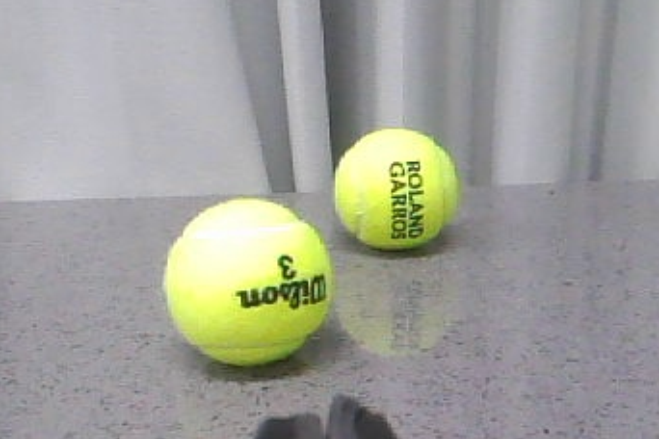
<question>3 cm of clearance, enough for the Wilson tennis ball located at (249, 270)? (Y/N)</question>
<answer>N</answer>
<question>Need depth of the Wilson tennis ball located at (249, 270) from the camera. Reply in plain English.</question>
<answer>Close to 35.6 cm.</answer>
